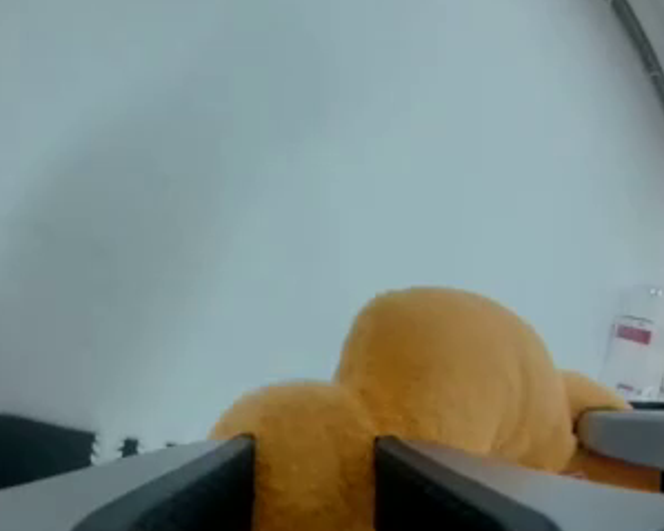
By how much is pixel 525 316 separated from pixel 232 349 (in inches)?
31.50

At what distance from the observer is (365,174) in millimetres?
602

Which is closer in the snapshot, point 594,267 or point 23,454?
point 23,454

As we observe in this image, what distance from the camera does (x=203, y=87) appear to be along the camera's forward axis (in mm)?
458

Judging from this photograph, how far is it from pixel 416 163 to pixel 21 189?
674 mm

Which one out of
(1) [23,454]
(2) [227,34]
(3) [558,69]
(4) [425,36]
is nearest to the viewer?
(1) [23,454]

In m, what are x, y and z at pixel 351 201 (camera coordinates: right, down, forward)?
(0.036, -0.115, 0.593)

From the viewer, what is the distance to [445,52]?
2.221ft

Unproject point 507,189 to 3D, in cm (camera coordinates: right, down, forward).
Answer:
(44.5, -19.3, 80.1)

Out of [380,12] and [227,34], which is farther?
[380,12]

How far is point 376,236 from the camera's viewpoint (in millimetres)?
622

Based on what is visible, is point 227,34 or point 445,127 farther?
point 445,127

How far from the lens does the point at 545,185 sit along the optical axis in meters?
0.889

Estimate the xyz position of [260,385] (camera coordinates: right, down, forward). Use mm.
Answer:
(-119, 203, 539)

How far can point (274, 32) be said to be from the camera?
1.638 ft

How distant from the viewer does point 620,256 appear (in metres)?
1.249

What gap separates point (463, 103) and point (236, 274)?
2.047 ft

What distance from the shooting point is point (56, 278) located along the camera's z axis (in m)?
0.384

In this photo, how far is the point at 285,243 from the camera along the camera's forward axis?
54.1cm

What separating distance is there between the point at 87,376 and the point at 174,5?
1.921 ft

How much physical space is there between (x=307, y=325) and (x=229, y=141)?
0.328m

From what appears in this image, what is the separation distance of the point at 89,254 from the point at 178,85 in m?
0.280

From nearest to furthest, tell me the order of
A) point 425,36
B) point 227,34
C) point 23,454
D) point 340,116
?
point 23,454, point 227,34, point 340,116, point 425,36
